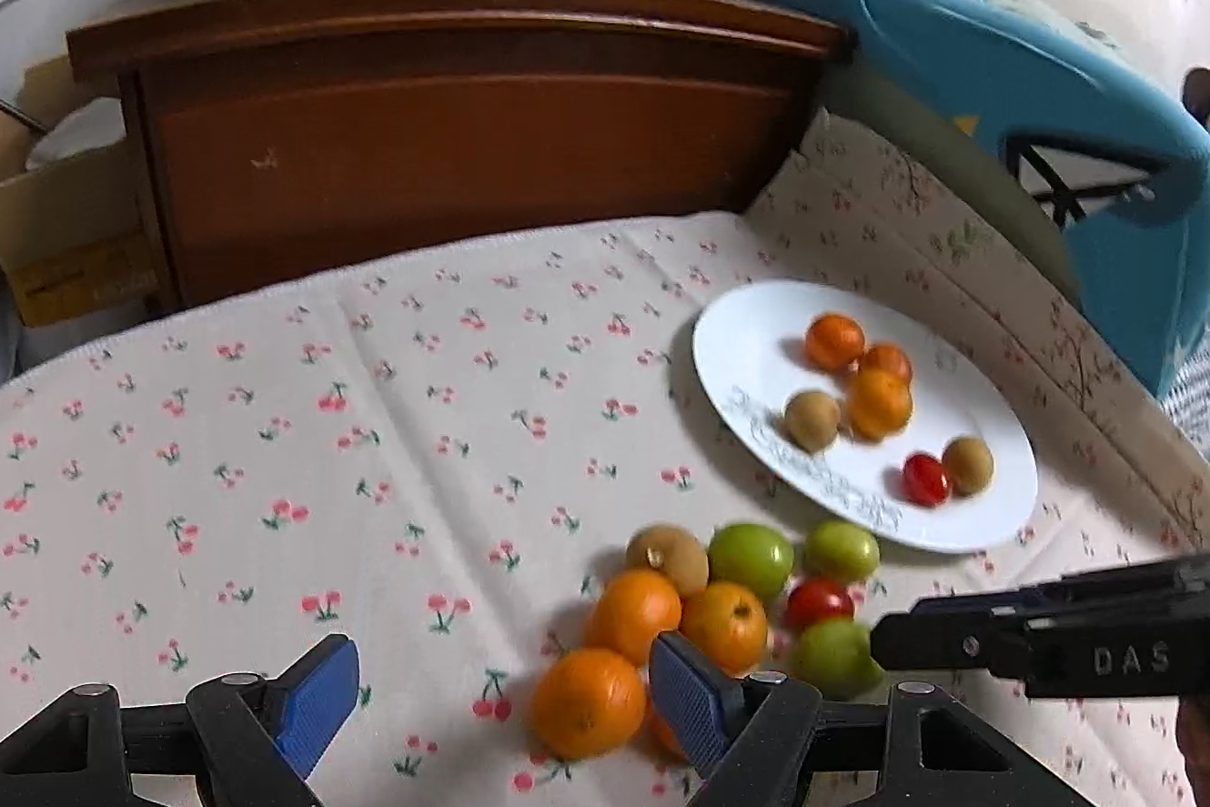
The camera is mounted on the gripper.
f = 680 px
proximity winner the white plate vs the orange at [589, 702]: orange
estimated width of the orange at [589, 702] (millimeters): 35
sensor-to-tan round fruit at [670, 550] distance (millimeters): 228
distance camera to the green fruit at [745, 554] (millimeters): 229
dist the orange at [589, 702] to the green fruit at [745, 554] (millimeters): 84
